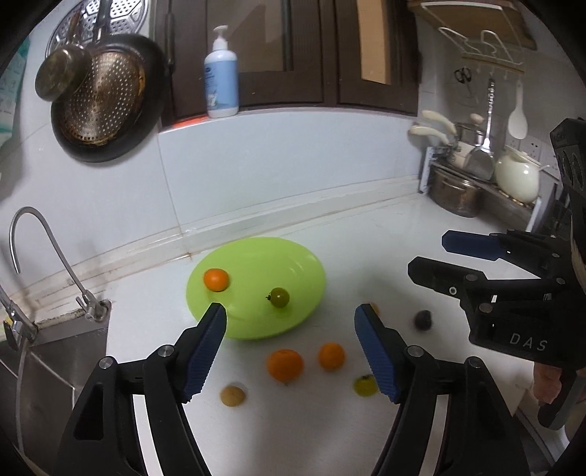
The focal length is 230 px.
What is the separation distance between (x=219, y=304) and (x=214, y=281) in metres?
0.221

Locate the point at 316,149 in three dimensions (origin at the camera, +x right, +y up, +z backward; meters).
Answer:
(0.054, 0.208, -0.439)

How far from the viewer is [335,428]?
0.176 m

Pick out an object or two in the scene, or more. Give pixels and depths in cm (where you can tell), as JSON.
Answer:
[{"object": "green tomato", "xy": [279, 297], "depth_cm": 30.6}, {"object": "sink", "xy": [44, 363]}, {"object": "lime green plate", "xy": [293, 264], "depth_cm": 37.8}, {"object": "steel pot", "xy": [454, 194], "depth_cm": 50.9}]

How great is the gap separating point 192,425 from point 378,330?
0.235 meters

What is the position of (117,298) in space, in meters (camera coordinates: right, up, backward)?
(-0.325, -0.094, -0.324)

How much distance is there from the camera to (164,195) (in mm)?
353

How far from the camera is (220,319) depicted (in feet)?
0.342

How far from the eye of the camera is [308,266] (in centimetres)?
36.4

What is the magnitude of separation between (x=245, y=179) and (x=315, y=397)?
0.376 metres

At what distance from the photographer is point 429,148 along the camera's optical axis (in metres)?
0.541

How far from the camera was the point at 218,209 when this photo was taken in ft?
1.375

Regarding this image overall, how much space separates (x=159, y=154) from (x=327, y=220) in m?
0.378

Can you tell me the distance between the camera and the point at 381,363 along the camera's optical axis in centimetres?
7.4

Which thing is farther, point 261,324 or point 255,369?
point 261,324

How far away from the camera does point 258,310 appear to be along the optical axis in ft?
1.007

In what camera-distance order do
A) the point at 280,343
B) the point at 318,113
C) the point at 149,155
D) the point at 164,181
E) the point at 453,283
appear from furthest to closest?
the point at 318,113 → the point at 164,181 → the point at 149,155 → the point at 280,343 → the point at 453,283

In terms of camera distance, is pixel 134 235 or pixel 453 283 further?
pixel 134 235
